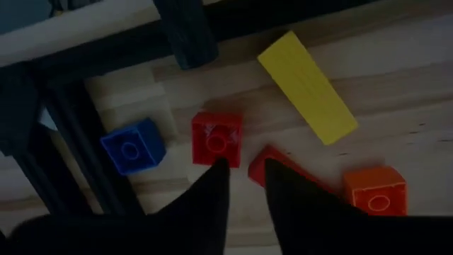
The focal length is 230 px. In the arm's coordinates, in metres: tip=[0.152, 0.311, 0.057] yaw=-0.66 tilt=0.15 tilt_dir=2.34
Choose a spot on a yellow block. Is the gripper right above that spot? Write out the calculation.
Yellow block: at (287, 61)
Spot straight below the gripper: (254, 130)
Error right in the picture ≈ 0.018 m
Error up in the picture ≈ 0.048 m
Picture right, in the arm's axes = (cos(yaw), sin(yaw)) = (cos(-0.66), sin(-0.66)) = (0.790, -0.613)
Picture up, in the arm's axes = (-sin(yaw), cos(yaw)) = (0.613, 0.790)
Move = error right × picture right + error up × picture up = 0.018 × (0.790, -0.613) + 0.048 × (0.613, 0.790) = (0.044, 0.027) m
Goal = tip + move = (0.152, 0.311) + (0.044, 0.027) = (0.196, 0.338) m
Distance to move = √(0.044² + 0.027²) = 0.052 m
Lined up (within 0.02 m)? 0.052 ≥ 0.02, so no
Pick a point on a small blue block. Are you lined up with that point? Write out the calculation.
Small blue block: at (134, 146)
Spot straight below the gripper: (254, 130)
Error right in the picture ≈ -0.081 m
Error up in the picture ≈ -0.008 m
Picture right, in the arm's axes = (cos(yaw), sin(yaw)) = (cos(-0.66), sin(-0.66)) = (0.790, -0.613)
Picture up, in the arm's axes = (-sin(yaw), cos(yaw)) = (0.613, 0.790)
Move = error right × picture right + error up × picture up = -0.081 × (0.790, -0.613) + (-0.008) × (0.613, 0.790) = (-0.069, 0.043) m
Goal = tip + move = (0.152, 0.311) + (-0.069, 0.043) = (0.083, 0.354) m
Distance to move = √((-0.069)² + 0.043²) = 0.081 m
Lined up (within 0.02 m)? 0.081 ≥ 0.02, so no
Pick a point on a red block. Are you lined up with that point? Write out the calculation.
Red block: at (216, 127)
Spot straight below the gripper: (254, 130)
Error right in the picture ≈ -0.023 m
Error up in the picture ≈ 0.008 m
Picture right, in the arm's axes = (cos(yaw), sin(yaw)) = (cos(-0.66), sin(-0.66)) = (0.790, -0.613)
Picture up, in the arm's axes = (-sin(yaw), cos(yaw)) = (0.613, 0.790)
Move = error right × picture right + error up × picture up = -0.023 × (0.790, -0.613) + 0.008 × (0.613, 0.790) = (-0.013, 0.020) m
Goal = tip + move = (0.152, 0.311) + (-0.013, 0.020) = (0.139, 0.331) m
Distance to move = √((-0.013)² + 0.020²) = 0.024 m
Lined up (within 0.02 m)? 0.024 ≥ 0.02, so no
